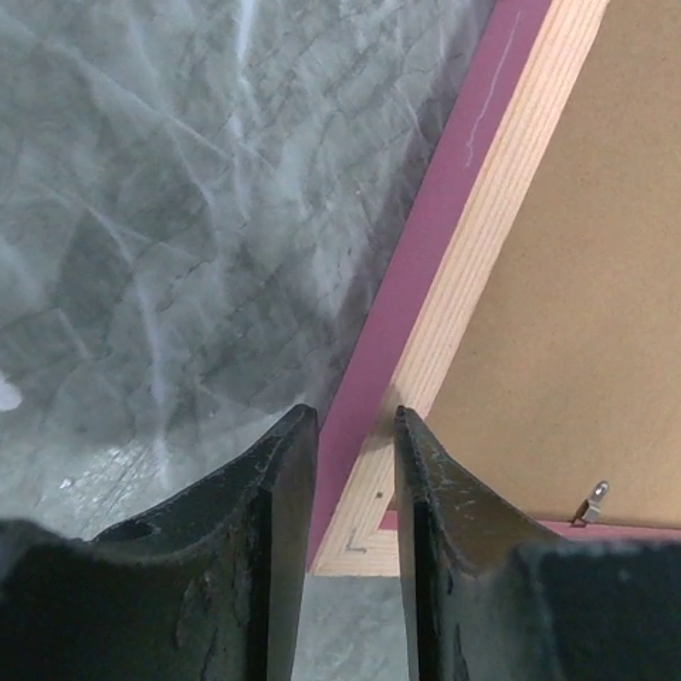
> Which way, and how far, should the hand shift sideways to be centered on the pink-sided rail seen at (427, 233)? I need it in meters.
right by 0.017 m
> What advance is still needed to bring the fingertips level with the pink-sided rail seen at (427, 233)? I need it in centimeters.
3.3 cm
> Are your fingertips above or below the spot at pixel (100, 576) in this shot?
above
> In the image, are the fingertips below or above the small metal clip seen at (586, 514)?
above
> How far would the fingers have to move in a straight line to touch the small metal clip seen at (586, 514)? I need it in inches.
4.8 in
